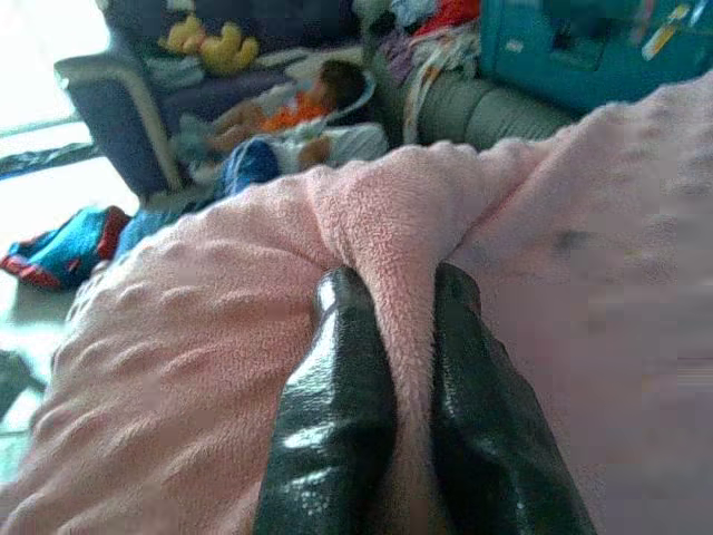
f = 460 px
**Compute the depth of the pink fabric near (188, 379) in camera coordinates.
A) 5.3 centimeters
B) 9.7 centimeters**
B) 9.7 centimeters

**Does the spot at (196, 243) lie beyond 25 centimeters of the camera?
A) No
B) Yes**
A) No

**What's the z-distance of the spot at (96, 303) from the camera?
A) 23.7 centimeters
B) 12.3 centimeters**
B) 12.3 centimeters

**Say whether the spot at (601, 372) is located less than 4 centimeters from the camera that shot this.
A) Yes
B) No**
B) No

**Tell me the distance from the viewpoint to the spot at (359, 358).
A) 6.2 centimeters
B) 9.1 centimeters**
A) 6.2 centimeters

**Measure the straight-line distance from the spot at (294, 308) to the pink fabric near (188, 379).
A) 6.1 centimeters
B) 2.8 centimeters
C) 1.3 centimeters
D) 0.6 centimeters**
B) 2.8 centimeters

